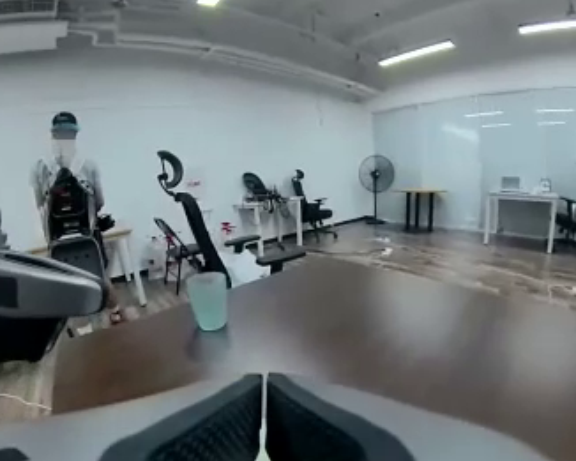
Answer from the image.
<question>delta depth the surface at 453,234 vs the surface at 403,362?
Options: 3.73 m | 1.91 m</question>
<answer>3.73 m</answer>
<question>Has the surface at 165,7 got more than 1 m of space between it and the camera?
Options: No | Yes</question>
<answer>Yes</answer>
<question>Is the surface at 221,218 farther from the camera than the surface at 205,320?
Options: Yes | No</question>
<answer>Yes</answer>
<question>Determine whether the surface at 131,73 or the surface at 308,287 is closer to the camera.
Options: the surface at 131,73 | the surface at 308,287</question>
<answer>the surface at 308,287</answer>
<question>distance the surface at 205,320 and the surface at 165,7
Options: 5.41 m | 8.26 m | 2.33 m | 3.55 m</question>
<answer>3.55 m</answer>
<question>Between the surface at 131,73 and the surface at 308,287, what's the distance?
Options: 2.18 m | 5.64 m | 3.51 m</question>
<answer>3.51 m</answer>
<question>Find the distance between the surface at 453,234 and the surface at 221,218.
Options: 3.69 m | 2.39 m</question>
<answer>3.69 m</answer>
